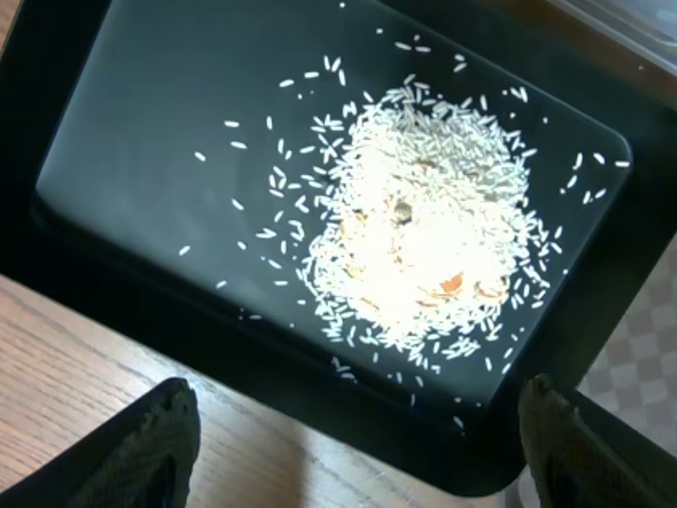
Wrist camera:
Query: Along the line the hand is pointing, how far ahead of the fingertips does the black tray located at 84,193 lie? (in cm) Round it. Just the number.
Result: 16
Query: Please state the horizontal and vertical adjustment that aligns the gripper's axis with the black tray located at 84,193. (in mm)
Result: 130 to the left, 27 down
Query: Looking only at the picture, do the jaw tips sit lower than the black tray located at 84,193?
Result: yes
